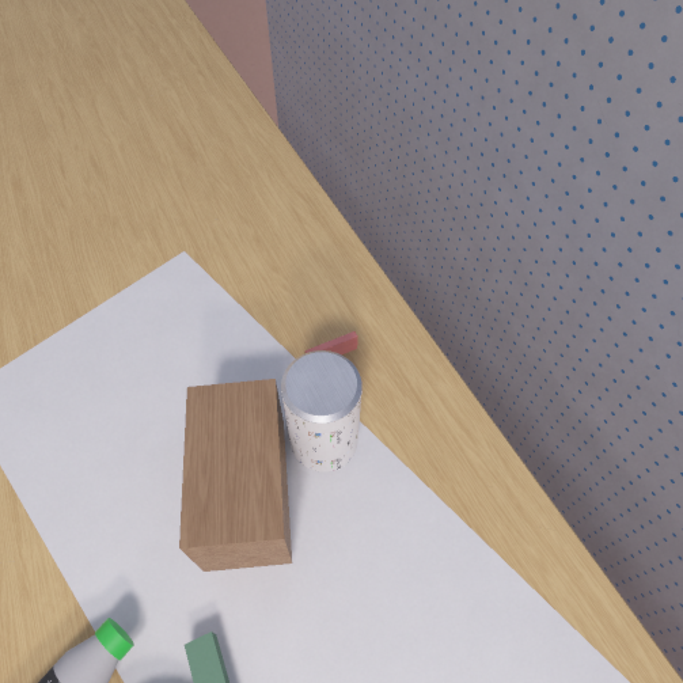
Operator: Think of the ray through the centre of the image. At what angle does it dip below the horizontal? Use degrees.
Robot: 58
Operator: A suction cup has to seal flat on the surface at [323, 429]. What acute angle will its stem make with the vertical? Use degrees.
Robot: 90
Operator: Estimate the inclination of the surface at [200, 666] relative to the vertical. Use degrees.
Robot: 90
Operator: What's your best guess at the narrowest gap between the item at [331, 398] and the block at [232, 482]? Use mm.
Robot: 6
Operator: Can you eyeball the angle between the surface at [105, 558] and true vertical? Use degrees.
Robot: 90
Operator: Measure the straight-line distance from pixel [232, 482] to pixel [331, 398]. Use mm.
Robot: 102
